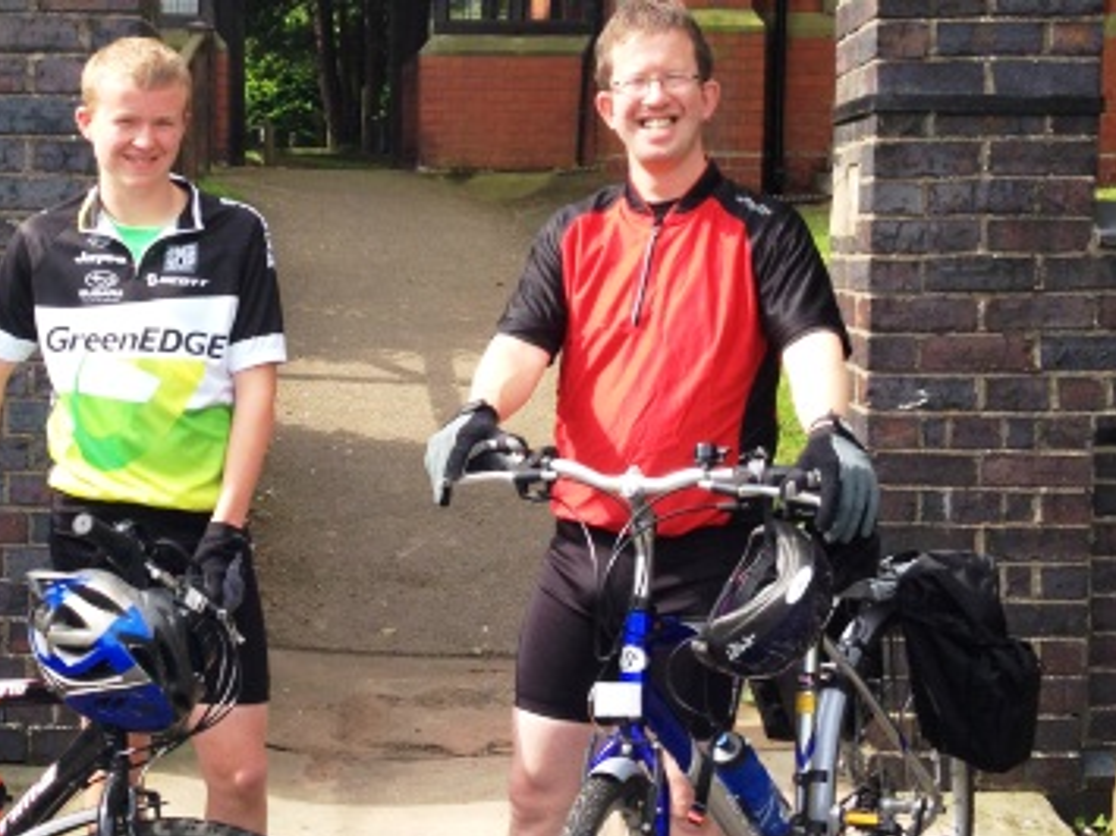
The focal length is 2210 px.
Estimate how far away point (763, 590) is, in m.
3.452
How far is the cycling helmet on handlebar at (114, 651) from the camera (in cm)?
343.4
